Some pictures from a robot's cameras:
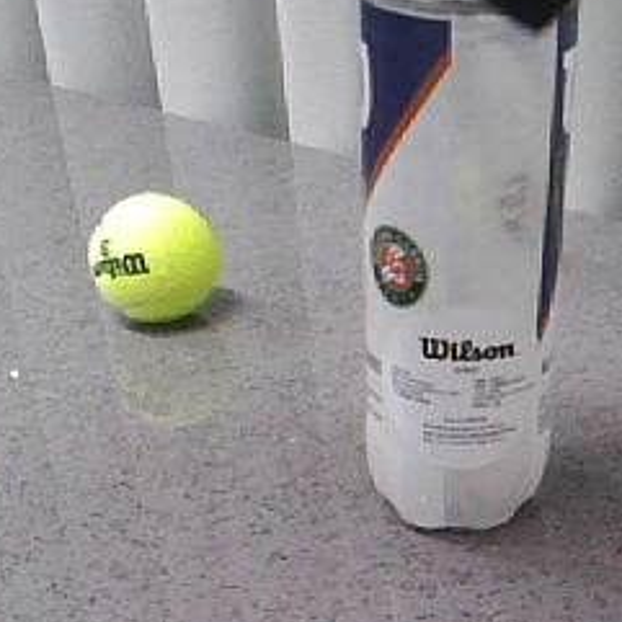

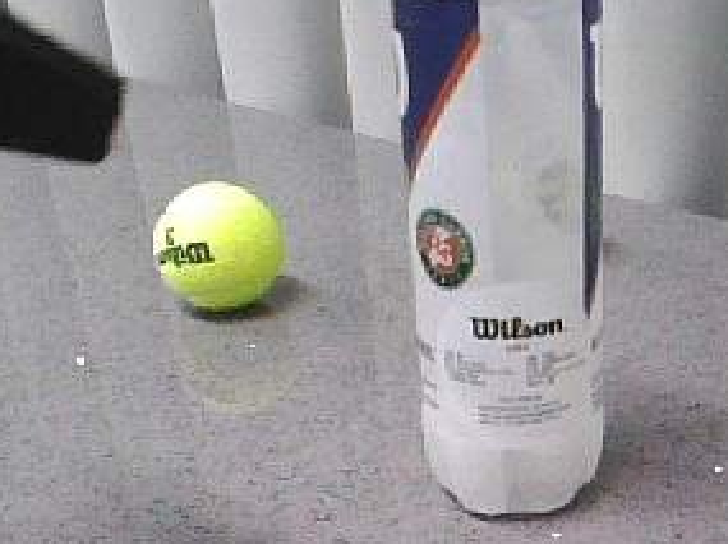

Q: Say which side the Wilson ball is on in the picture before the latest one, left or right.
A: left
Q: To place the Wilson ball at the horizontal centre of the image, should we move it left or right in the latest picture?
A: right
